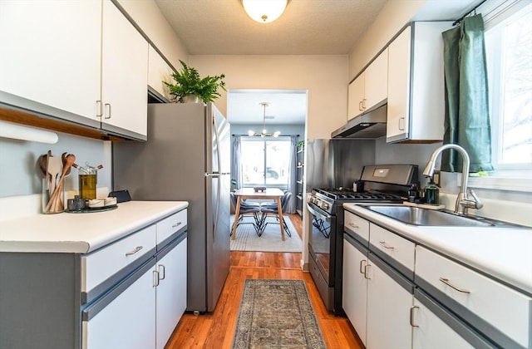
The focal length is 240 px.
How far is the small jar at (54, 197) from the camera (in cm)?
122.6
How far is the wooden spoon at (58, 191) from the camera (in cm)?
124.5
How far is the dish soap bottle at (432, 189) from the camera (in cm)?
161.5
